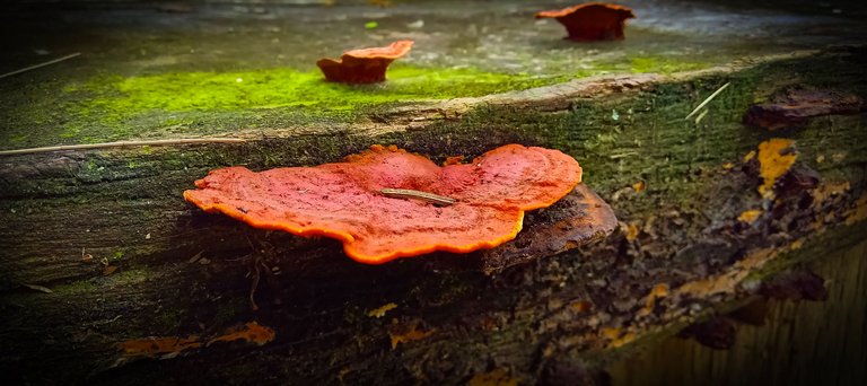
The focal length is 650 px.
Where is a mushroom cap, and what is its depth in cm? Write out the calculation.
Location: (387, 216)
Endpoints: (191, 202), (580, 178)
Apparent span = sqrt((580 - 191)^2 + (202 - 178)^2) = 390 px
Physical span ≈ 8.5 cm
Distance from the camera = focal length * physical span / apparent span = 650 * 8.5 / 390 = 14.2 cm
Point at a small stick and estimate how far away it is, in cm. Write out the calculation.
Location: (418, 195)
Endpoints: (379, 191), (456, 201)
Apparent span = sqrt((456 - 379)^2 + (201 - 191)^2) = 78 px
Physical span ≈ 1.8 cm
Distance from the camera = focal length * physical span / apparent span = 650 * 1.8 / 78 = 15.0 cm
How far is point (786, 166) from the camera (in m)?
0.22
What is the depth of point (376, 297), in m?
0.17
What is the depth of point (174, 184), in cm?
15.1
